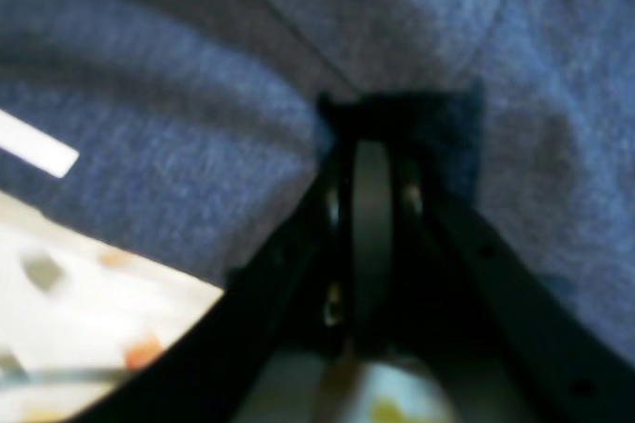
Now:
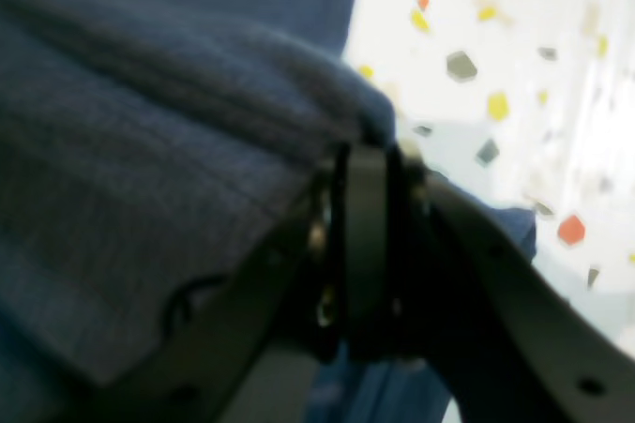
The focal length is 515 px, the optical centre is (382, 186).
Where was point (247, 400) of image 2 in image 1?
on the gripper
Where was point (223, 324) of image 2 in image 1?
on the gripper
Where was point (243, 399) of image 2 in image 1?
on the gripper
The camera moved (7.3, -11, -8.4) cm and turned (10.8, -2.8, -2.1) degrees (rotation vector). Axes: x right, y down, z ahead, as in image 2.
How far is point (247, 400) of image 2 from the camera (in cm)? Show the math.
Same point in image 1: it moves with the camera, so can't triangulate
Estimated depth ≈ 6.1 cm
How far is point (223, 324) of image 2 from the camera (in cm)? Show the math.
Same point in image 1: it moves with the camera, so can't triangulate
Estimated depth ≈ 6.9 cm
